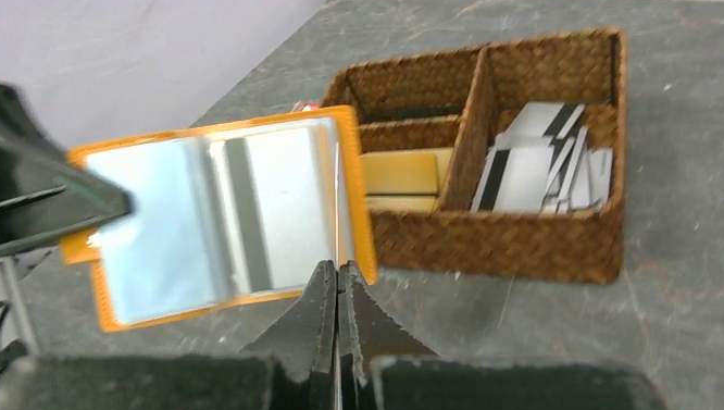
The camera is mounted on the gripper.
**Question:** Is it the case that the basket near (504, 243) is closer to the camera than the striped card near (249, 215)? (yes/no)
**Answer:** No.

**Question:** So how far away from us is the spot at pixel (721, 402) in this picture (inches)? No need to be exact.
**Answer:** Estimated at 10 in.

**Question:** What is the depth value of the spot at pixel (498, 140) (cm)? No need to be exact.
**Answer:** 43 cm from the camera.

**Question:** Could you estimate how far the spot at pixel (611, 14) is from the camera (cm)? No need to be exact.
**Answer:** The depth is 51 cm.

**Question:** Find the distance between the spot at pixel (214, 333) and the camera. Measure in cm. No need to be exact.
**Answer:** The spot at pixel (214, 333) sits about 43 cm away.

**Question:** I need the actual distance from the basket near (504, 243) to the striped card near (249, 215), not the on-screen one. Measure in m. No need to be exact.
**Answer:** Looks like 0.17 m.

